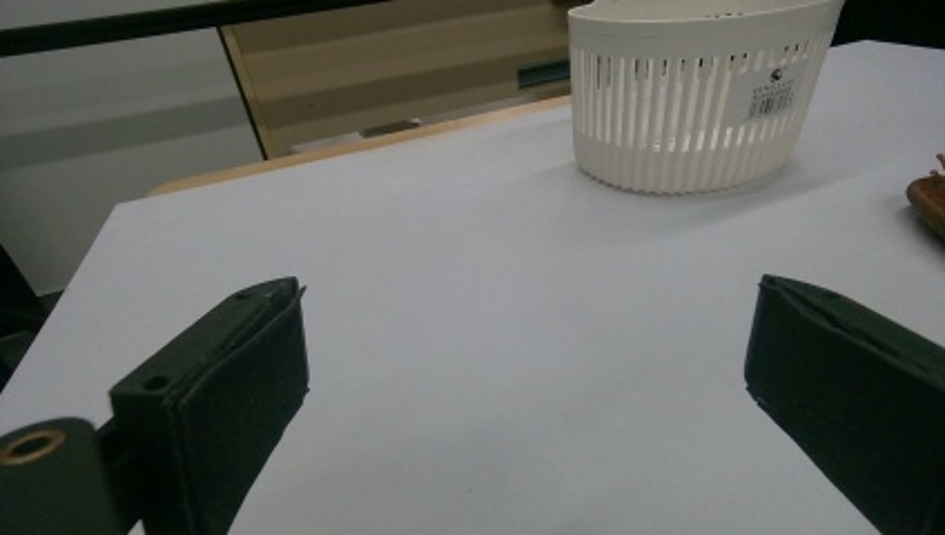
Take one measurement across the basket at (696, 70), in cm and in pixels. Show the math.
True size ≈ 13.6 cm
Edge pixels: (573, 96), (810, 96)
Size in the image = 810 − 573 = 237 px
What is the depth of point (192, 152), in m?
1.277
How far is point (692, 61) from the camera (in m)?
0.252
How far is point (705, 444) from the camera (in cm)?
15.9
